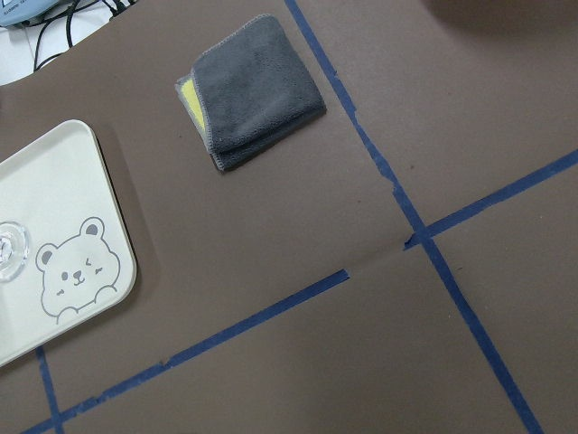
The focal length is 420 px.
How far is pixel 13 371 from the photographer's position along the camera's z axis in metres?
0.438

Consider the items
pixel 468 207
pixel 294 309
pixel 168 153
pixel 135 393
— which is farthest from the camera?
pixel 168 153

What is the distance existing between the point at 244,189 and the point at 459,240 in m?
0.200

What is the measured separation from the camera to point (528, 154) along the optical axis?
34.1 cm

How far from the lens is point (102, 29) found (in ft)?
1.671

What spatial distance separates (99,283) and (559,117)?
45.0 cm

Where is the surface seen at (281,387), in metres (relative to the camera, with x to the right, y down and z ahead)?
(-0.008, 0.147, 0.357)

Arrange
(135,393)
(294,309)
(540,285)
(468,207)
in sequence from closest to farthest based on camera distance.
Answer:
(540,285)
(468,207)
(294,309)
(135,393)

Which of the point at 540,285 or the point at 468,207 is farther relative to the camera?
the point at 468,207

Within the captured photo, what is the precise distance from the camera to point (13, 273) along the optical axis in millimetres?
463

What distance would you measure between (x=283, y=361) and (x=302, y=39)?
313mm

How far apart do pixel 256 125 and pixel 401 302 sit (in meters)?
0.209

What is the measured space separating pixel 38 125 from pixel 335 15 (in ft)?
1.220

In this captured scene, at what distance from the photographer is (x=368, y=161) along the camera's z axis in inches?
14.89

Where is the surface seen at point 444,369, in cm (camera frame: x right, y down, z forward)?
(12.0, 12.0, 32.5)

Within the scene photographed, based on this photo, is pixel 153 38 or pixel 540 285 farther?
pixel 153 38

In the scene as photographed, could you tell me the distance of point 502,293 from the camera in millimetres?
325

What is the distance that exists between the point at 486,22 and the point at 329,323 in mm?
303

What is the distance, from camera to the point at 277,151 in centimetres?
40.6

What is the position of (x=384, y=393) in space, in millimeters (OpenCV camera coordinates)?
(75, 142, 334)

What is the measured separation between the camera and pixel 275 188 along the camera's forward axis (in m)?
0.398

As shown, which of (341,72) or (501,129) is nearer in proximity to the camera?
(501,129)

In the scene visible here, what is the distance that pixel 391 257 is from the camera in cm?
35.5
